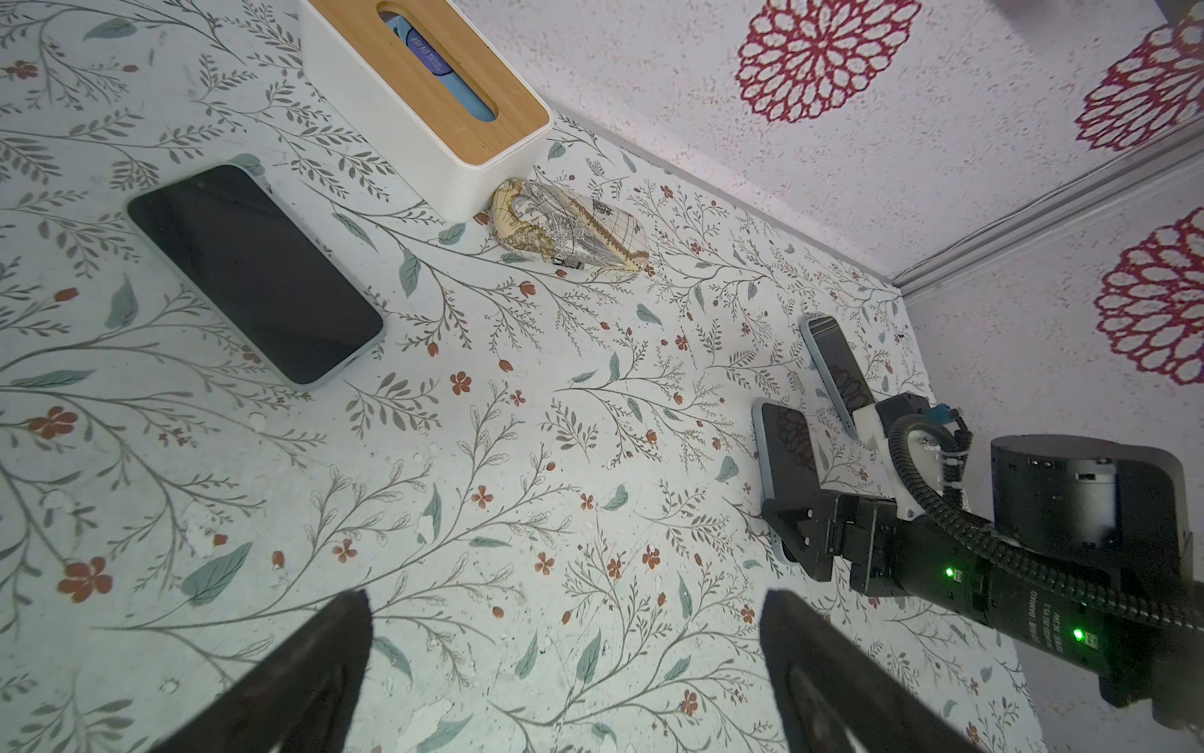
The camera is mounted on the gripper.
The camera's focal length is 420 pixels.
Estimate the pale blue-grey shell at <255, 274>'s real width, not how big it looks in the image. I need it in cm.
7.0

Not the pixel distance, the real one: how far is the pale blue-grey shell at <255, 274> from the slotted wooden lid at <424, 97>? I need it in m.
0.167

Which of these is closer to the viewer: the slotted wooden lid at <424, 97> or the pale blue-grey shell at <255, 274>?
pale blue-grey shell

